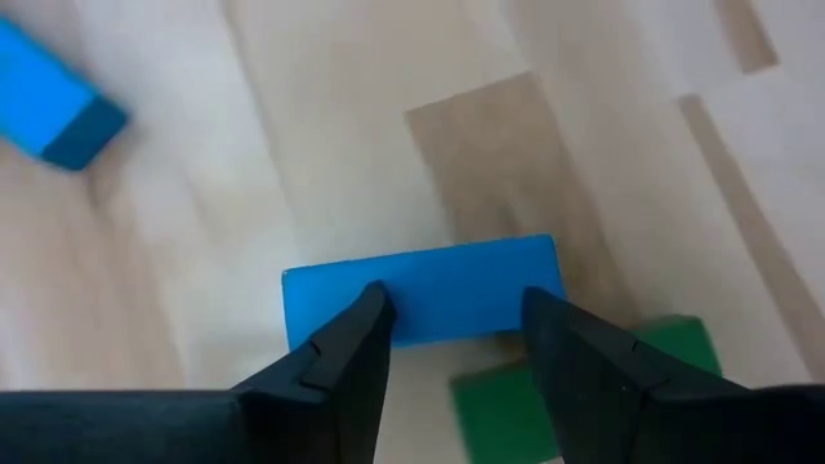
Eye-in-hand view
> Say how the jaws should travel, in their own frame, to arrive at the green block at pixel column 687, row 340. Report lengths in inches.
It's 2.5 inches to the right, 0.4 inches down and 0.0 inches forward.
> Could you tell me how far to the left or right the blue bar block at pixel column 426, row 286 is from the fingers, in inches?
0.3 inches to the left, approximately.
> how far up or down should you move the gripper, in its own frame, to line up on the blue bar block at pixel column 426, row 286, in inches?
A correction of 0.2 inches up.
